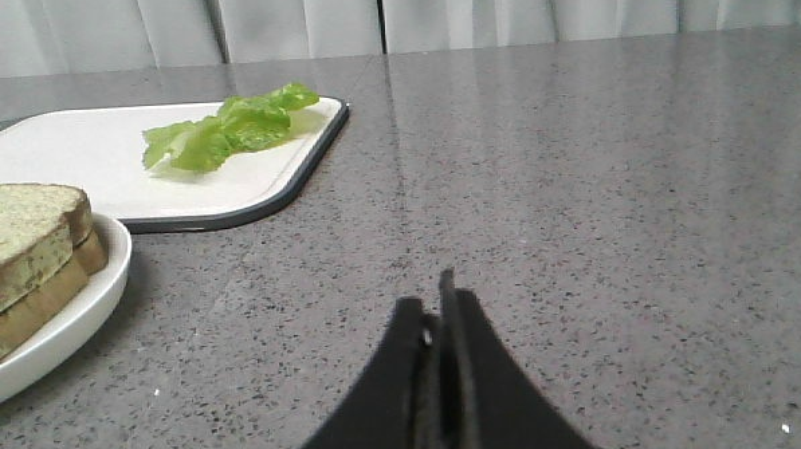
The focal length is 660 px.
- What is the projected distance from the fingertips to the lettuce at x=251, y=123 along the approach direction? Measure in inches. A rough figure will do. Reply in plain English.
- Approx. 15 inches.
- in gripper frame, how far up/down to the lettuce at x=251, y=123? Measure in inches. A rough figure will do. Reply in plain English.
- The up/down move of the end effector in its own frame that lines it up with the lettuce at x=251, y=123 is 3 inches down.
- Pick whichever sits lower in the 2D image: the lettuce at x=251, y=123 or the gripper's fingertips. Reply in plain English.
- In the 2D image, the gripper's fingertips appear lower than the lettuce at x=251, y=123.
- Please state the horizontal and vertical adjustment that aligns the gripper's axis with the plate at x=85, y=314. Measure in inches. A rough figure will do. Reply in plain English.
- Aligning the claw with the plate at x=85, y=314 in the gripper's frame takes 6 inches to the left and 3 inches down.
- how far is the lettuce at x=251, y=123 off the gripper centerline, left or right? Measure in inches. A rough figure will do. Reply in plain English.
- About 5 inches to the left.
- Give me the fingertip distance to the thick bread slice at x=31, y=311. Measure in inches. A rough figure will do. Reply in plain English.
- About 10 inches straight-line.
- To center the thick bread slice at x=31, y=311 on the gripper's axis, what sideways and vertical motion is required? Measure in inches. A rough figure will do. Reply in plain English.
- You'd move 7 inches to the left and 4 inches down.
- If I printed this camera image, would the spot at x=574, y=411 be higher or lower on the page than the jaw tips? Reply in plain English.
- In the camera image, the spot at x=574, y=411 appears lower than the jaw tips.
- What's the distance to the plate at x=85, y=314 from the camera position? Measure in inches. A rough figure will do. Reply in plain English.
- Approximately 11 inches.
